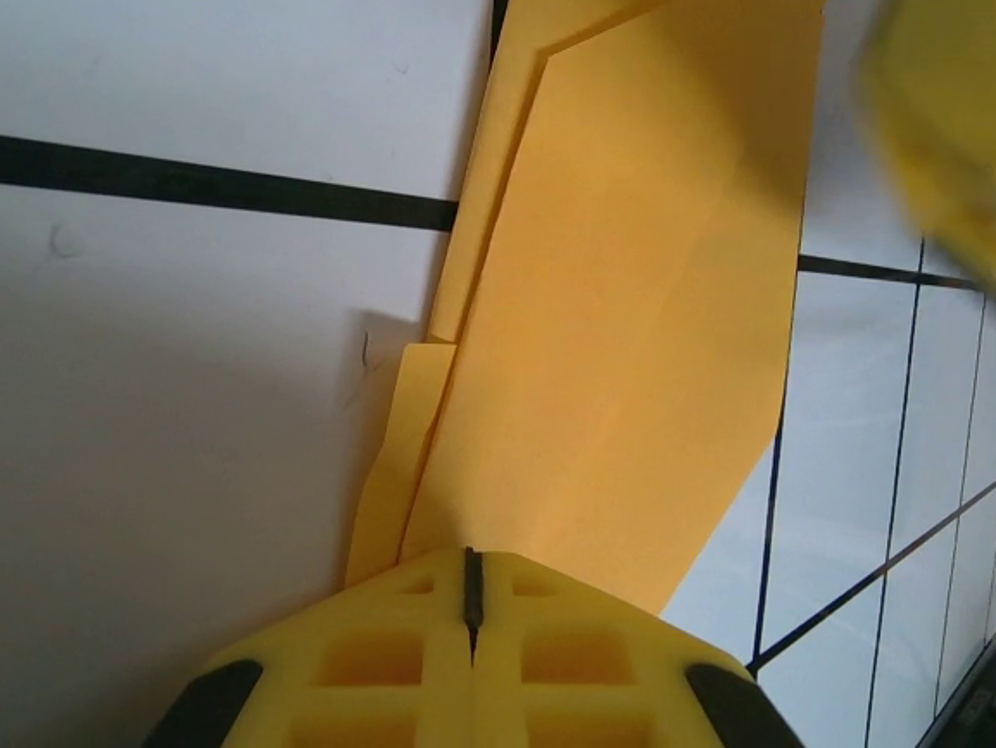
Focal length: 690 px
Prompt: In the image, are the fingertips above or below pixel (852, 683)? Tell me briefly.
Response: In the image, the fingertips are above pixel (852, 683).

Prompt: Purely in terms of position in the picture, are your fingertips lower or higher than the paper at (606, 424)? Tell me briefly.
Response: In the picture, the fingertips appear lower than the paper at (606, 424).

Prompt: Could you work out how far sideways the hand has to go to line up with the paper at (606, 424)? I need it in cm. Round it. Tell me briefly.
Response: About 2 cm to the right.

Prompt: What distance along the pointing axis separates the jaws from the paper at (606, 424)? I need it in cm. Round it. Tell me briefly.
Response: Approximately 3 cm.

